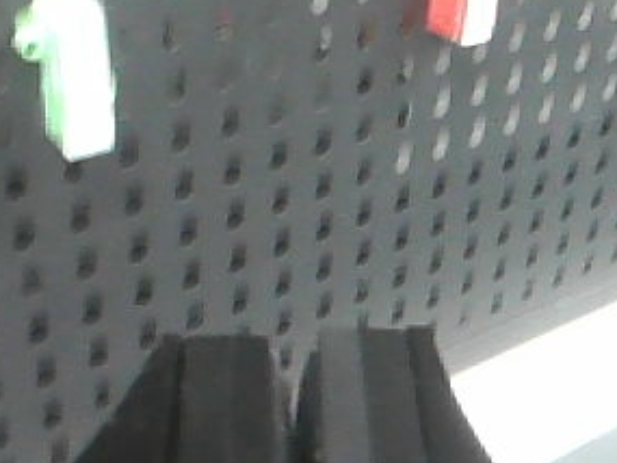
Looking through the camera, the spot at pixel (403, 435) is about 92 mm away.
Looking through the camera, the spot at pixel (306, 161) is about 325 mm away.
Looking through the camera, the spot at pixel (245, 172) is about 314 mm away.
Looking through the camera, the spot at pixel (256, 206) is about 322 mm away.
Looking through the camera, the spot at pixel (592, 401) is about 432 mm away.
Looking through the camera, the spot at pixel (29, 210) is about 280 mm away.
